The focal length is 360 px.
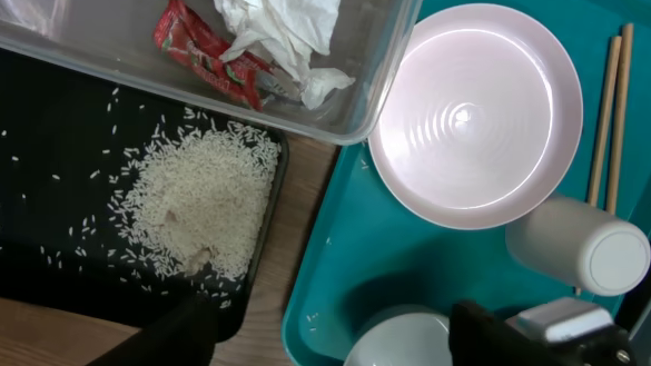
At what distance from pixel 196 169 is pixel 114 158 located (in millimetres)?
69

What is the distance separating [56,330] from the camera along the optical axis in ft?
1.078

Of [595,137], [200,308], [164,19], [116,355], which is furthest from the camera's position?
[595,137]

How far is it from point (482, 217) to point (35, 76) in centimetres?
39.3

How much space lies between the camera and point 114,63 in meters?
0.292

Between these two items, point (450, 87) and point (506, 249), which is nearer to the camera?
point (450, 87)

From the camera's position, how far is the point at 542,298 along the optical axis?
34.4 centimetres

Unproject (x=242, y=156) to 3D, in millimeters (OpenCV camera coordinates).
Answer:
(-71, -23, 311)

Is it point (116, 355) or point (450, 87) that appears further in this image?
point (450, 87)

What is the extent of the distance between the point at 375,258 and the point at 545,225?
0.145m

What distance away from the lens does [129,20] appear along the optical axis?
294mm

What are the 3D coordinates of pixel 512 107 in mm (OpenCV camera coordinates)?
(166, -67, 315)

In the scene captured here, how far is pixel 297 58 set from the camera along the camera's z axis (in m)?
0.267

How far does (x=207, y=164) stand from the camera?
30.9cm

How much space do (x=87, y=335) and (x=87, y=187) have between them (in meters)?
0.138

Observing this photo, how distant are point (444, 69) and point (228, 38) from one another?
182 millimetres

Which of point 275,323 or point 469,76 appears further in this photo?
point 275,323

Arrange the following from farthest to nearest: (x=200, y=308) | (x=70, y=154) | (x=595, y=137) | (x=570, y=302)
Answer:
(x=595, y=137)
(x=70, y=154)
(x=570, y=302)
(x=200, y=308)

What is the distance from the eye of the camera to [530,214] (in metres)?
0.310

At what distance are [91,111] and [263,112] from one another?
172 millimetres

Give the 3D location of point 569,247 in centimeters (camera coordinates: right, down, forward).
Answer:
(18.1, 4.8, 26.0)

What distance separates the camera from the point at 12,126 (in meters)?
0.300

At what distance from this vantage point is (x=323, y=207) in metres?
0.310
